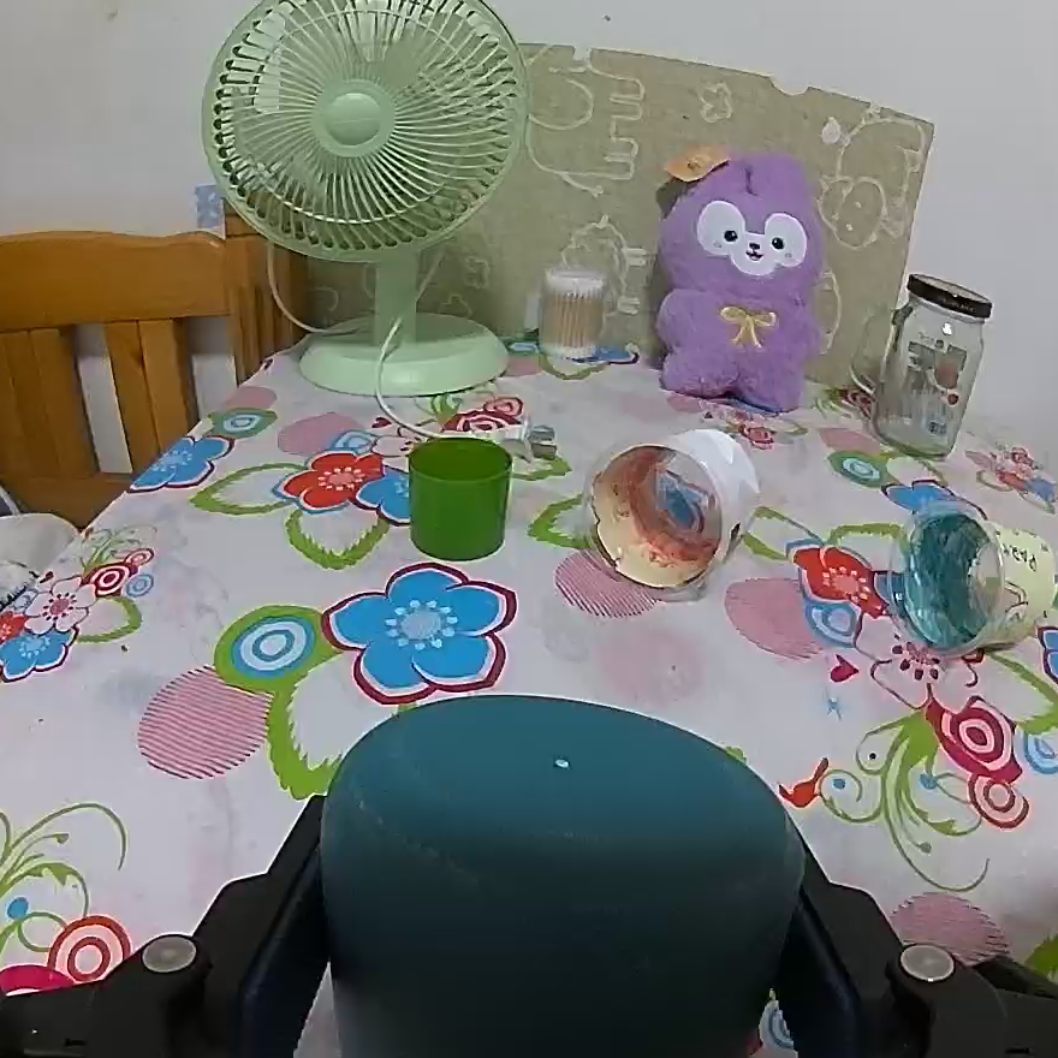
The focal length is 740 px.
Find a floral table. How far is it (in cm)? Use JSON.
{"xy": [247, 646], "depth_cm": 30.7}
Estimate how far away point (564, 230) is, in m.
0.601
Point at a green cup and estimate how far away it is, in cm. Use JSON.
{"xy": [459, 498], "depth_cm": 34.9}
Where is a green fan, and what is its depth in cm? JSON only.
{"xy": [373, 165], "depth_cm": 39.2}
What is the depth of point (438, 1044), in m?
0.076
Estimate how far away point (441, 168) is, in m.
0.411
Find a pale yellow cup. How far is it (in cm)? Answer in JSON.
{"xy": [974, 574], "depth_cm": 33.2}
